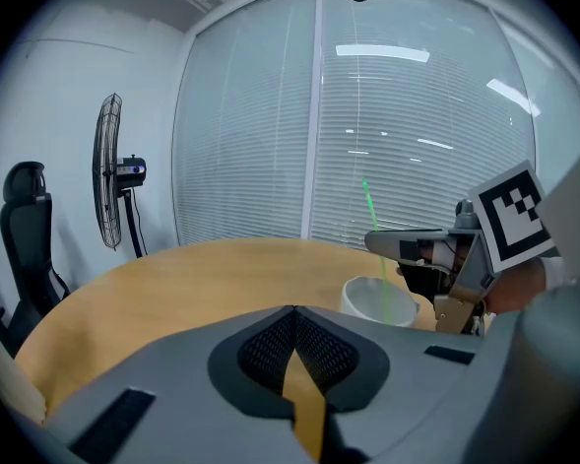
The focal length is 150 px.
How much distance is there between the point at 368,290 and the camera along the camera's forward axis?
0.664 feet

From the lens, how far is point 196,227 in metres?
1.024

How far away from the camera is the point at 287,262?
0.422m

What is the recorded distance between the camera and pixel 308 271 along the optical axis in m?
0.380

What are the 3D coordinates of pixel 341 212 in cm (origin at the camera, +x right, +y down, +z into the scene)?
(21.2, -8.3, 59.3)

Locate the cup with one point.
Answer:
(376, 298)

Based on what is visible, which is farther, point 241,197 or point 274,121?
point 241,197

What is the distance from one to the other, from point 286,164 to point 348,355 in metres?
0.677

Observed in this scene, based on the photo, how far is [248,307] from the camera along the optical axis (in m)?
0.247

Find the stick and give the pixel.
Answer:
[368, 200]

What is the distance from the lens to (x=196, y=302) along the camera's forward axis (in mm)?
241

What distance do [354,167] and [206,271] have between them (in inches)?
24.10

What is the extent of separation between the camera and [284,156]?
0.622 m

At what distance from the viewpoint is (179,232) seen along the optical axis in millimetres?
1167

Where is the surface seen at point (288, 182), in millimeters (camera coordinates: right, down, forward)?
(-10, -221, 646)

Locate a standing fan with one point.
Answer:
(108, 182)

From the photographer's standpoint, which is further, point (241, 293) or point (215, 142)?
point (215, 142)

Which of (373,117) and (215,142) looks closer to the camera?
(373,117)

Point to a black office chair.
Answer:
(25, 237)

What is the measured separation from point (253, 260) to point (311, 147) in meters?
0.480

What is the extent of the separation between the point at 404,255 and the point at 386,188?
0.479 meters
